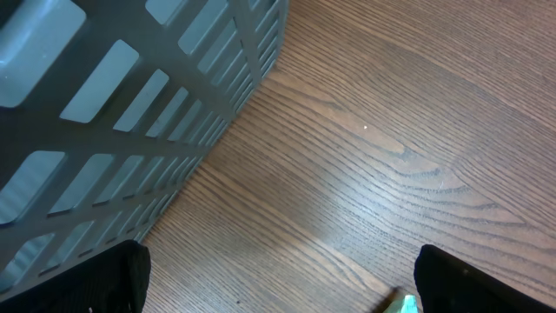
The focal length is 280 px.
- How far away from the viewer does the point at (355, 297) sit?
A) 0.540 metres B) 2.117 metres C) 1.069 metres D) 0.273 metres
- D) 0.273 metres
- In terms of depth, which comes first from the camera: the point at (201, 117) or the point at (226, 293)?
A) the point at (226, 293) B) the point at (201, 117)
- B) the point at (201, 117)
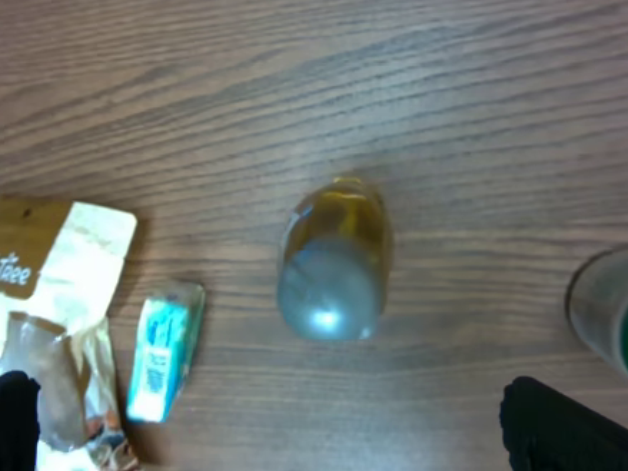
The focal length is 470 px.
- How far away from the viewer does the point at (518, 215) sit?
A) 0.284 metres B) 0.096 metres C) 0.165 metres D) 0.056 metres
- A) 0.284 metres
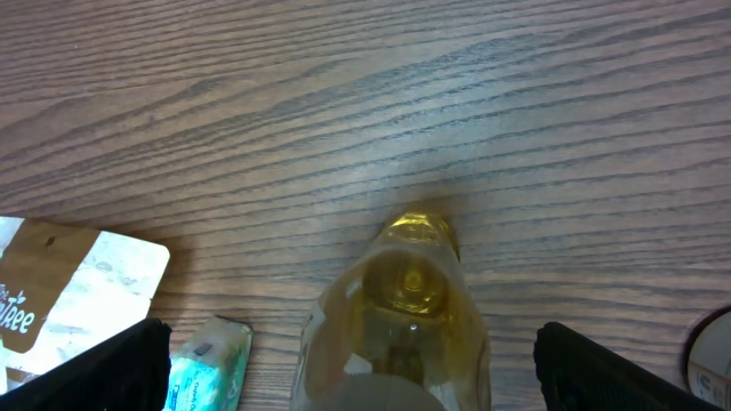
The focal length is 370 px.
- How far away from the viewer does the point at (234, 139) sit?
A) 0.215 metres B) 0.688 metres C) 0.120 metres D) 0.385 metres
- A) 0.215 metres
